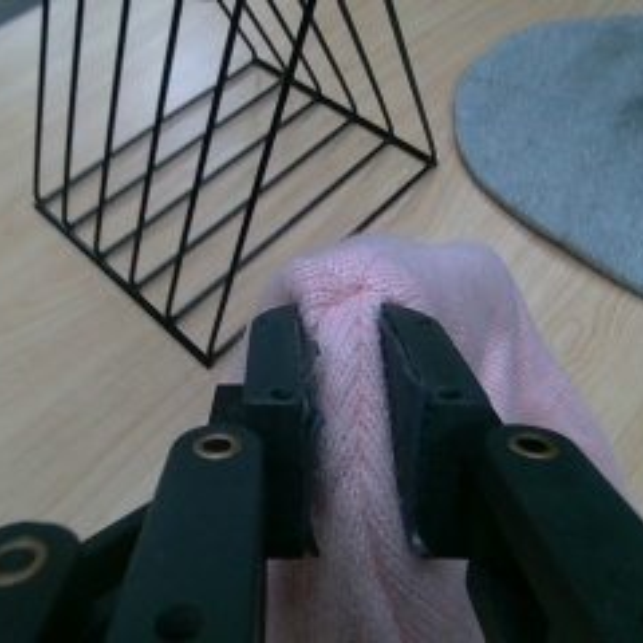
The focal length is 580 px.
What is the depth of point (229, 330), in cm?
30.4
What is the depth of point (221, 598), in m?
0.050
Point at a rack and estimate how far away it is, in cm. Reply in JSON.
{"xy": [237, 129], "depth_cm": 38.4}
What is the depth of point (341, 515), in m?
0.088
